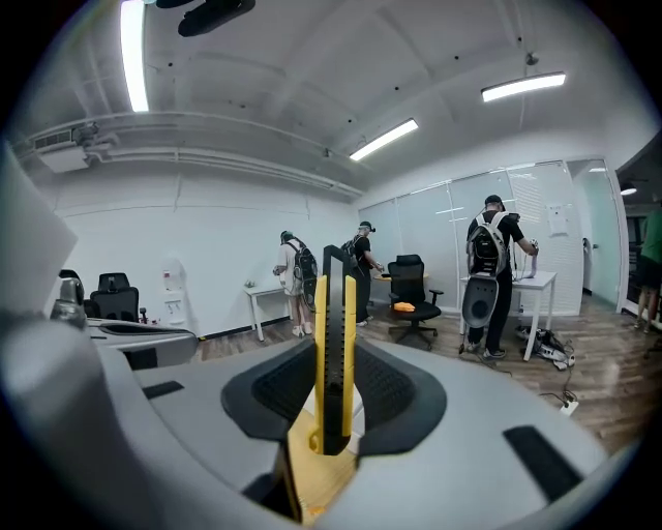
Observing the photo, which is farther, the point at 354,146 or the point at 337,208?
the point at 337,208

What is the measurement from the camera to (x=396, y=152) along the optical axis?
278.4cm

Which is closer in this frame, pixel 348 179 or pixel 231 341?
pixel 231 341

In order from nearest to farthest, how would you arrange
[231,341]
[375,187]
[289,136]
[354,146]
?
[231,341]
[289,136]
[354,146]
[375,187]

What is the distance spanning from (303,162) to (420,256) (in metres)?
2.942

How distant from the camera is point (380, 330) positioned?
2056mm

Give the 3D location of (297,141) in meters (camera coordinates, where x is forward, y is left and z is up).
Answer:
(2.356, 0.684, 2.210)

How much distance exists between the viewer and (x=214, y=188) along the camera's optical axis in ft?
6.403

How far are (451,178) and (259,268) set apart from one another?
3.604 metres

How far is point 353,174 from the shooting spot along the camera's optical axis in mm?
3647

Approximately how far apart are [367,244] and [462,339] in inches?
68.55

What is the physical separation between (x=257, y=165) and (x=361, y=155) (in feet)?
5.366

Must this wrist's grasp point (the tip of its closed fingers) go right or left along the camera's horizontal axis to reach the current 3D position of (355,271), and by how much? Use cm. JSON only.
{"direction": "right", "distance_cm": 28.7}

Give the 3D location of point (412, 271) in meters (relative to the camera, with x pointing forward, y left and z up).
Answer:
(1.833, -0.952, -0.093)

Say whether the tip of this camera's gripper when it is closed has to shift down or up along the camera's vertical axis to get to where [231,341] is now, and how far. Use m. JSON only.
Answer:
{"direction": "down", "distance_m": 1.043}

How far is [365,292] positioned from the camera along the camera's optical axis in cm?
227.8

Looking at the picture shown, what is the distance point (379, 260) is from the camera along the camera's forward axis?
3.396 meters

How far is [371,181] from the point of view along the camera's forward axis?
3.353 m

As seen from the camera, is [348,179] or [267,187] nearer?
[267,187]

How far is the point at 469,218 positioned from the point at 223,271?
3.912 m

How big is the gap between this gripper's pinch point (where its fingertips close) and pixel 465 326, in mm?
2277

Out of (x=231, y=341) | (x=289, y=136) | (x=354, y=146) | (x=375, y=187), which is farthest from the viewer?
(x=375, y=187)

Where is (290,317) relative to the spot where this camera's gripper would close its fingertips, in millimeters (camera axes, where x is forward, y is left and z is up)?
(2688, 842, -942)

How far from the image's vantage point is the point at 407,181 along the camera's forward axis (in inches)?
108.32

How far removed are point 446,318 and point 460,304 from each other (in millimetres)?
410

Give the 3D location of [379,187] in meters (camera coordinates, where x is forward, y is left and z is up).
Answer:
(3.243, -0.976, 1.710)

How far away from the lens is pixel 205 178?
1.841 metres
